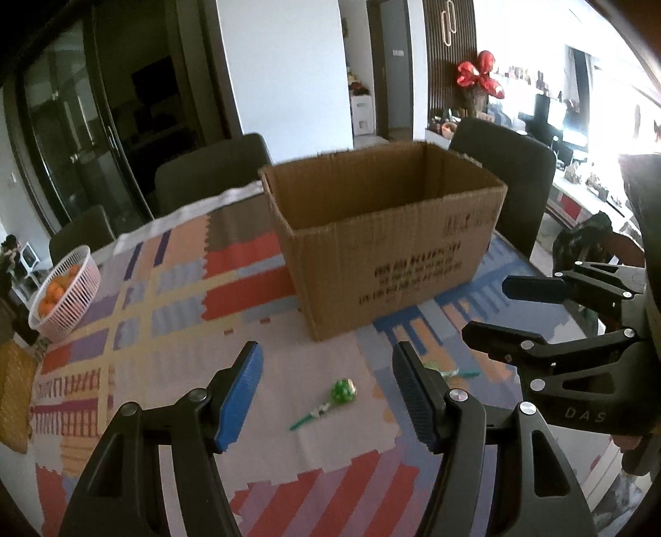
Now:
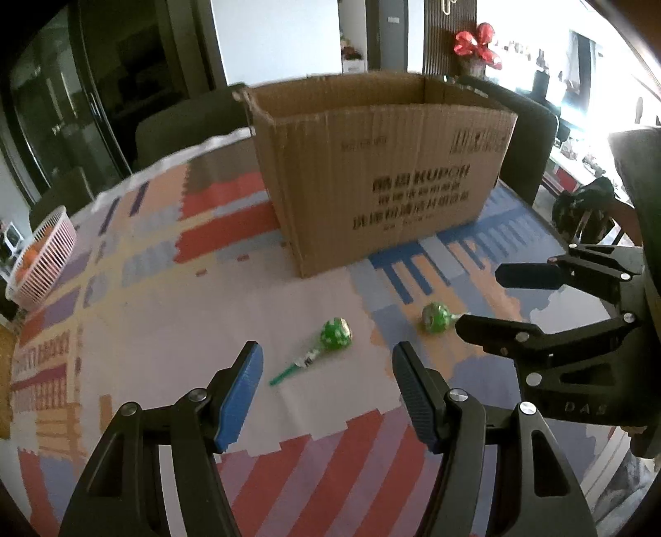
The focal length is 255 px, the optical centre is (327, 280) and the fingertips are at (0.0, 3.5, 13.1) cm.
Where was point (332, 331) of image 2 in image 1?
[340, 389]
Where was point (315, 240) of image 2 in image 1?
[327, 315]
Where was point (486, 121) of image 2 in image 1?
[475, 203]
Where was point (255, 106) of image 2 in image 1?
[276, 206]
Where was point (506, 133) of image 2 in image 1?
[496, 206]
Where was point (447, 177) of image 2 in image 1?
[440, 254]
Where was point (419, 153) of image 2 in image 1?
[415, 242]
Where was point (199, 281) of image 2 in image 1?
[226, 339]
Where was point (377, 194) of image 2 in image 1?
[379, 277]
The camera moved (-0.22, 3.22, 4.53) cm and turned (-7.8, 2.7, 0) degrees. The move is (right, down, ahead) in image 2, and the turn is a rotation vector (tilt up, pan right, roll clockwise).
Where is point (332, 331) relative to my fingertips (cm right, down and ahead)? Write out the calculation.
In image 1: (340, 389)
Lens distortion: too large to triangulate
Depth by eye ~ 18.5 cm
Right of the camera = (x - centre x) * depth / focal length = (332 - 327) * 18.5 / 255 = 0.4 cm
Down from the camera = (y - centre y) * depth / focal length = (331 - 280) * 18.5 / 255 = 3.7 cm
From the fingertips = (right, down, depth) - fingertips = (0.4, 3.7, 18.5) - (0.0, 3.5, 13.1) = (0.4, 0.2, 5.4) cm
Between the fingers? no
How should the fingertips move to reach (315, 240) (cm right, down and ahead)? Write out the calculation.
In image 1: (327, 315)
Lens distortion: small
Corrected for the turn = (327, 315) rotated by (7.8, -2.7, 0) degrees = (315, 280)
Shift in y = 280 - 240 = 40 px
Pixels from centre = 280 - 280 = 0 px
Depth = (focal length * move down - pixels from centre * move ahead) / shift = (255 * 3.22 - 0 * 4.53) / 40 = (821.1 - 0) / 40 = 821.1 / 40 = 20.5 cm
Right of the camera = (x - centre x) * depth / focal length = (315 - 327) * 20.5 / 255 = -1.0 cm
Down from the camera = (y - centre y) * depth / focal length = (240 - 280) * 20.5 / 255 = -3.2 cm
From the fingertips = (right, down, depth) - fingertips = (-1.0, -3.2, 20.5) - (0.0, 3.5, 13.1) = (-1.0, -6.7, 7.4) cm
Between the fingers? no
